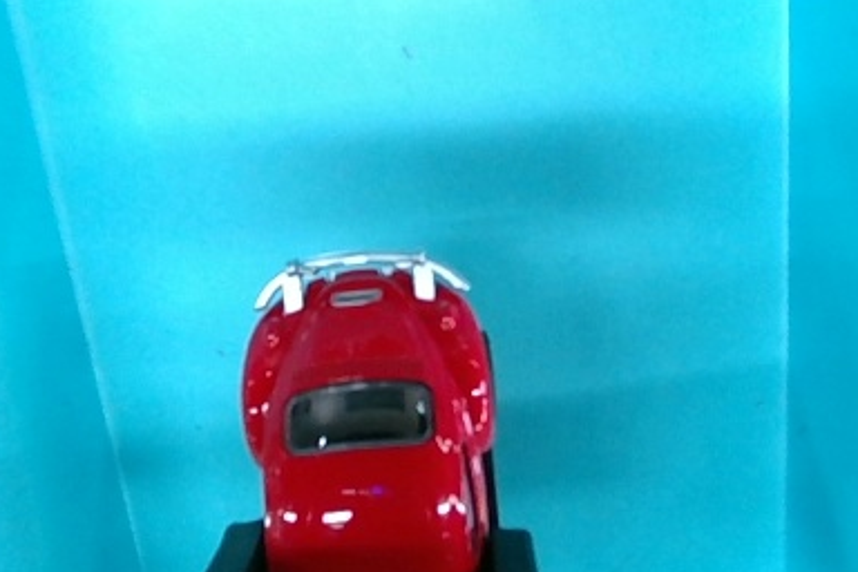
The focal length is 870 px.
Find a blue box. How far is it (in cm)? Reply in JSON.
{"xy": [675, 27], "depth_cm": 24.6}
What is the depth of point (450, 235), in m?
0.260
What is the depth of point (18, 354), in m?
0.231
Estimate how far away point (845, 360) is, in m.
0.238
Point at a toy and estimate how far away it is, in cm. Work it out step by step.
Position in the image: (369, 401)
Endpoints: (265, 527), (491, 525)
Span in the image = sqrt((491 - 265)^2 + (527 - 525)^2) = 226 px
True span ≈ 3.8 cm
Distance = focal length * true span / span in the image = 870 * 3.8 / 226 = 14.6 cm
